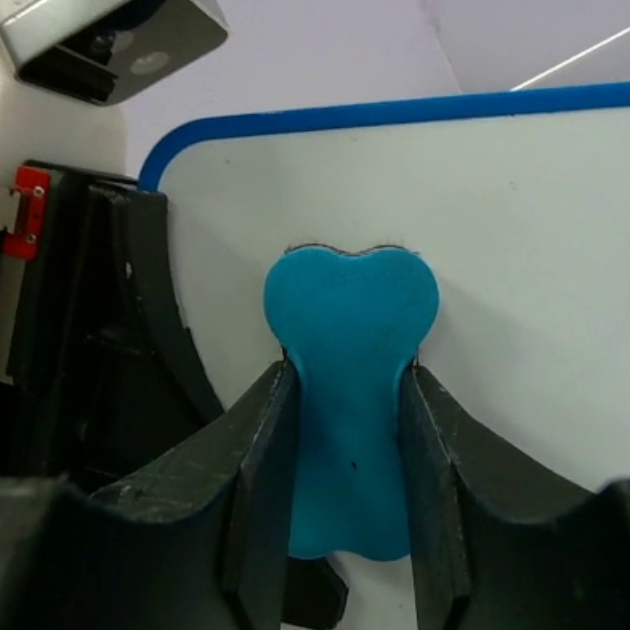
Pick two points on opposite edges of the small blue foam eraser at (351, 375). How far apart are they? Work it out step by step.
Real size ≈ 6.9 cm
Endpoints: (351, 255), (351, 552)
Apparent size = 552 - 255 = 297 px
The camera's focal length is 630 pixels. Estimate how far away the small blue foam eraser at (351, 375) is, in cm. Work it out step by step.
Depth = focal length · real size / apparent size = 630 · 6.9 / 297 = 14.6 cm
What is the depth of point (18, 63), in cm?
13.4
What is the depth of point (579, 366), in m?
0.16
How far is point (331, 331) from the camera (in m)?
0.14
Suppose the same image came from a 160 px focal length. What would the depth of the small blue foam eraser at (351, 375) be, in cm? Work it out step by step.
Depth = focal length · real size / apparent size = 160 · 6.9 / 297 = 3.7 cm
